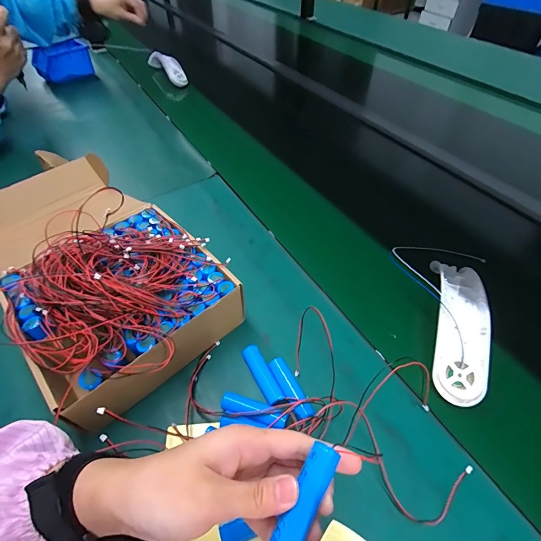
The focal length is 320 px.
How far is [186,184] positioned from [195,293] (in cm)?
32.0

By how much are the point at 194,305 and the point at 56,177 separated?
0.394 metres

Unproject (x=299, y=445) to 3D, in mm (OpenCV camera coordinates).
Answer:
(19, 118, 217)

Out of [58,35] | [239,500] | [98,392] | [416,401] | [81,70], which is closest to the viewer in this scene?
[239,500]

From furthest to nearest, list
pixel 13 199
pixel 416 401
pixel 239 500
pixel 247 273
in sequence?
pixel 13 199 > pixel 247 273 > pixel 416 401 > pixel 239 500

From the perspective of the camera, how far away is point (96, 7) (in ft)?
2.473

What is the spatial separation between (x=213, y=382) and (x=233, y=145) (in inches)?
51.51

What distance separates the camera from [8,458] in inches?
8.96

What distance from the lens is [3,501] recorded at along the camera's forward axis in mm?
212

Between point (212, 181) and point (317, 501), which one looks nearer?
point (317, 501)

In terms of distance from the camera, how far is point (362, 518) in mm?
268

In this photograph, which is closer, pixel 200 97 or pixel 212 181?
pixel 212 181

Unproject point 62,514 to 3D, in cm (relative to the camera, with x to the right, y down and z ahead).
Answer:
(-13.2, 15.5, 20.5)

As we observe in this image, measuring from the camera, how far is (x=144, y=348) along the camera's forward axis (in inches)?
12.00

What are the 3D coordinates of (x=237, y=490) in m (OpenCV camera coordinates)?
(-0.020, 0.131, 0.192)

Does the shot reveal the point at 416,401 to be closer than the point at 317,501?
No

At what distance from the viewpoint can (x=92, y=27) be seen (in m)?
0.861

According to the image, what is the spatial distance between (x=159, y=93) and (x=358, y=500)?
1292 mm

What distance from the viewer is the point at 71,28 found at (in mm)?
832

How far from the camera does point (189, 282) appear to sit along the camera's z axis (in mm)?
351

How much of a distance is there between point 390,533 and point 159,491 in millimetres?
203

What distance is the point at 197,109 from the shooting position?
4.202 ft

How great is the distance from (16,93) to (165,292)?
33.83 inches
